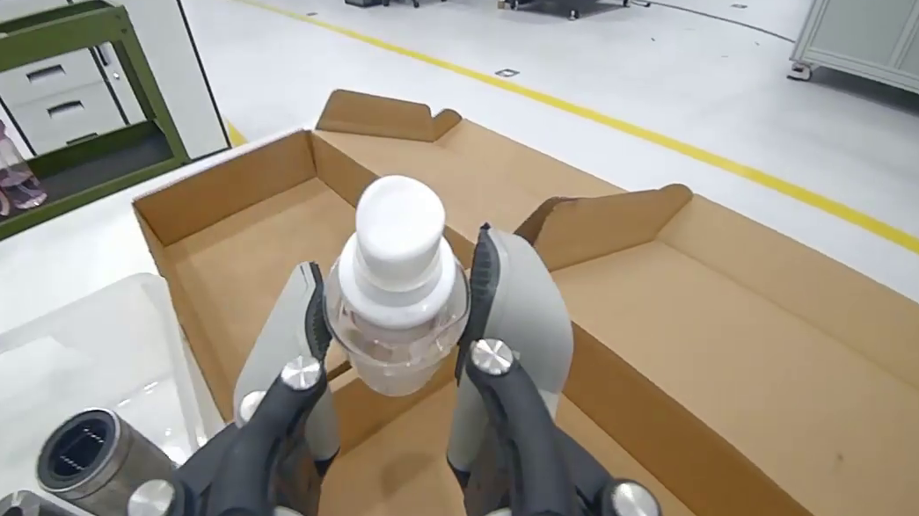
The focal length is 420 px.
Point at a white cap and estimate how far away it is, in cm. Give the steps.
Location: (396, 271)
Opposite edges: (378, 326), (426, 185)
Apparent size = sqrt((426 - 378)^2 + (326 - 185)^2) = 149 px
Actual size: about 3.2 cm
Depth = focal length * actual size / apparent size = 420 * 3.2 / 149 = 9.0 cm
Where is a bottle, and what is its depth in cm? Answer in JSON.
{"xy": [9, 184], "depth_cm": 95.9}
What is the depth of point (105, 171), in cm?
104.0
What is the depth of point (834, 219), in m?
1.264
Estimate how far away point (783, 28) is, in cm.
278.1
